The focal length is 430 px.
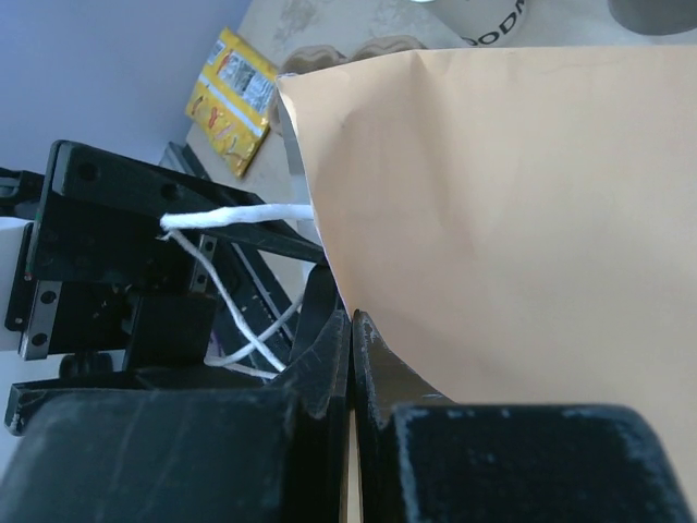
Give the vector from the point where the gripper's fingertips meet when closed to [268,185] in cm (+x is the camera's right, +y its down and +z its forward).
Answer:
(-12.9, -13.9, 48.1)

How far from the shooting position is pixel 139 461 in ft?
0.10

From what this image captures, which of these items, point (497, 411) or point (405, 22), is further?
point (405, 22)

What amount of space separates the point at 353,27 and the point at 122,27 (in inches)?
15.34

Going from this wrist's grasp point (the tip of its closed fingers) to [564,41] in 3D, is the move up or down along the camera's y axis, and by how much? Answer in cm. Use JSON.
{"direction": "up", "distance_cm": 21.9}

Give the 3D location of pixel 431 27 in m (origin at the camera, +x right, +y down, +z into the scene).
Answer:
(0.083, -0.267, 0.471)

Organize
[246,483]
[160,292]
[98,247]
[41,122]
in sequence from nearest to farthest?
[246,483]
[98,247]
[160,292]
[41,122]

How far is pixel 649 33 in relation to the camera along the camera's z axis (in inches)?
13.05

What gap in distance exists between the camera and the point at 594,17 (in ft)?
1.19

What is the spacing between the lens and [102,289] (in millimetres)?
215

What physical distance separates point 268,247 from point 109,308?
0.09 metres

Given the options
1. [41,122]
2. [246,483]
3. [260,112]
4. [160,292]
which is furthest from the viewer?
[41,122]

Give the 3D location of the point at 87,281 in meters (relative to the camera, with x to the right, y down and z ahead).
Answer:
(-0.127, 0.006, 0.200)

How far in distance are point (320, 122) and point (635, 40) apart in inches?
12.67

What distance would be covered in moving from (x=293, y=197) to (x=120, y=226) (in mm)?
395

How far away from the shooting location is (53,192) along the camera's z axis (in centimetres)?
18.1

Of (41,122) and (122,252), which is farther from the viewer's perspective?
(41,122)

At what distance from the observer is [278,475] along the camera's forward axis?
0.03 metres

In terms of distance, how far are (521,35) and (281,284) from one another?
402 mm

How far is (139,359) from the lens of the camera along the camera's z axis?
0.23m

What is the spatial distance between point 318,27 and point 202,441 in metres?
0.67

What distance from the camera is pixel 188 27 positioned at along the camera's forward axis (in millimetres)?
716

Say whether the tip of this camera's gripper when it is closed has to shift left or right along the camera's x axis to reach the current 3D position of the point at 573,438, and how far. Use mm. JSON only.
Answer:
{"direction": "right", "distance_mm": 18}

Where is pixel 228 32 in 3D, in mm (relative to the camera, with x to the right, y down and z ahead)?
(-219, -401, 722)

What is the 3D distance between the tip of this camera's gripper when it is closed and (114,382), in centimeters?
13.1

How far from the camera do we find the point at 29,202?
0.911 ft
